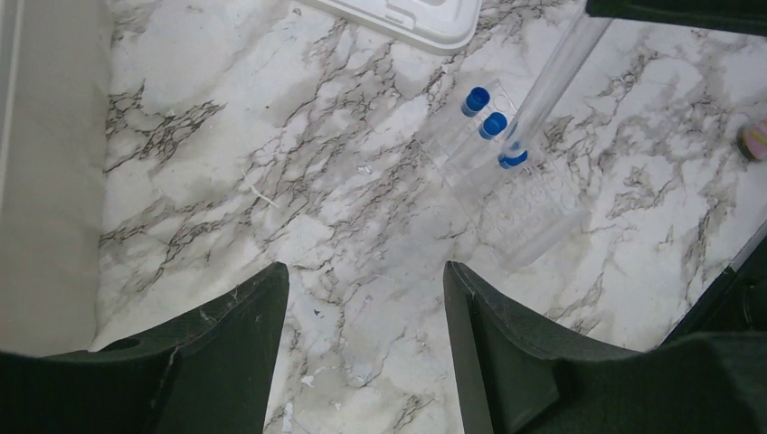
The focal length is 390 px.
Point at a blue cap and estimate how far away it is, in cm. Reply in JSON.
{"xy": [494, 126], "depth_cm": 24.3}
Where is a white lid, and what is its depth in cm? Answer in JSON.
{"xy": [432, 24], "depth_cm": 33.2}
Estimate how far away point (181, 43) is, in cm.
29.5
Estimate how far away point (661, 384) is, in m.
0.040
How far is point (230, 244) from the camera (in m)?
0.276
